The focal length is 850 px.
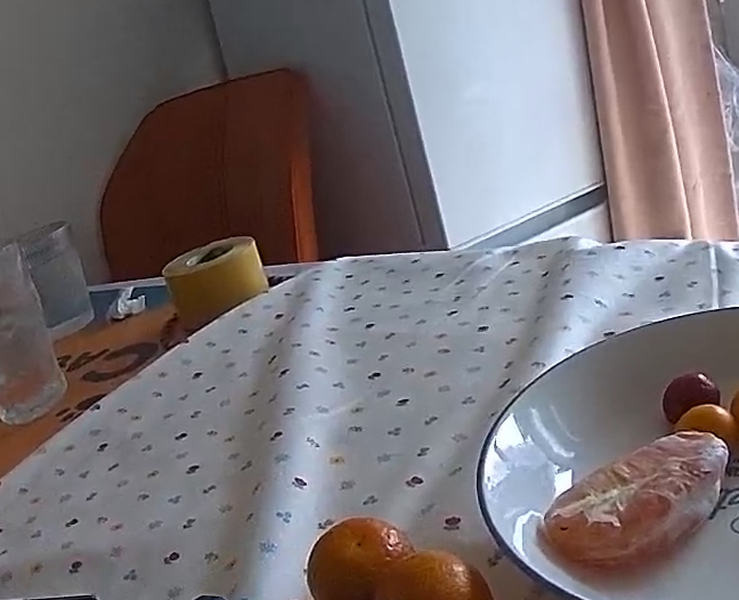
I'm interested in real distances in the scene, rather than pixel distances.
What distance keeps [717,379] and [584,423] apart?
0.220ft

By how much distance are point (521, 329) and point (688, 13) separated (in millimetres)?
990

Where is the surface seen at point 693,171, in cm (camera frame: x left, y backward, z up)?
(-52.9, -133.0, 22.2)

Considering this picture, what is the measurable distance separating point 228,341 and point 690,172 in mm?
986

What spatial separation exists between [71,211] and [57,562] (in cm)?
114.5

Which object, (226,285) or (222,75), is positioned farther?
(222,75)

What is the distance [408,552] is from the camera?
29.7 centimetres

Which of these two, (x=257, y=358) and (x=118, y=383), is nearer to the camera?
(x=257, y=358)

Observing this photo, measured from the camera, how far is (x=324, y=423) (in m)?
0.450

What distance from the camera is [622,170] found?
4.274 ft

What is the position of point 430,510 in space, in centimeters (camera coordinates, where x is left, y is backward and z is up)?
(-2.5, -35.5, -8.9)

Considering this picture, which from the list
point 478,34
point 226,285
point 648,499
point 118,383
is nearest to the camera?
point 648,499

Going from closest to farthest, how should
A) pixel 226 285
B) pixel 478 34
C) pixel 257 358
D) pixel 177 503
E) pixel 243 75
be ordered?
pixel 177 503, pixel 257 358, pixel 226 285, pixel 478 34, pixel 243 75

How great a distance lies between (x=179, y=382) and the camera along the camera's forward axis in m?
0.561

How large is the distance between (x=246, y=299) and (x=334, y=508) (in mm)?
327

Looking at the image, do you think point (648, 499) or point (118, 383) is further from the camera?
point (118, 383)

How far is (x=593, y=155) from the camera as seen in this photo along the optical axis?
4.298ft

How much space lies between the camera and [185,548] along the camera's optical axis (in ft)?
1.238

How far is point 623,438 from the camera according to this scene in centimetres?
34.3

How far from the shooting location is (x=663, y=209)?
1.324m

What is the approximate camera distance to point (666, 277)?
525 millimetres

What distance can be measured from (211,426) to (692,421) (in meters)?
0.287

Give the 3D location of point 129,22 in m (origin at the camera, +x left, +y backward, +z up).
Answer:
(0.442, -1.440, 0.502)
